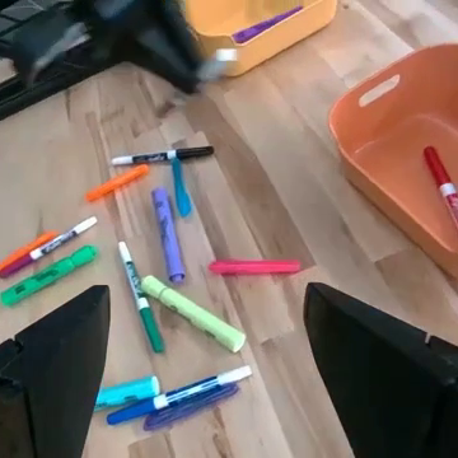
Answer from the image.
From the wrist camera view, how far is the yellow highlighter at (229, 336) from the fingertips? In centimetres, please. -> Around 27.1cm
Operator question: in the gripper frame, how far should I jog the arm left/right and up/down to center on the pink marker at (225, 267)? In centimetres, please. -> Right: 4.0cm, down: 12.2cm
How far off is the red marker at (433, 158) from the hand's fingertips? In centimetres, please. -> Around 38.5cm
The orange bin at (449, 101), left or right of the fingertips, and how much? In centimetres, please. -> Right: 25.9cm
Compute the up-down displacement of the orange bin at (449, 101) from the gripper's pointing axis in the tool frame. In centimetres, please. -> Up: 3.2cm
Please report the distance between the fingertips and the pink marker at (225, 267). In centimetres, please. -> Around 30.1cm
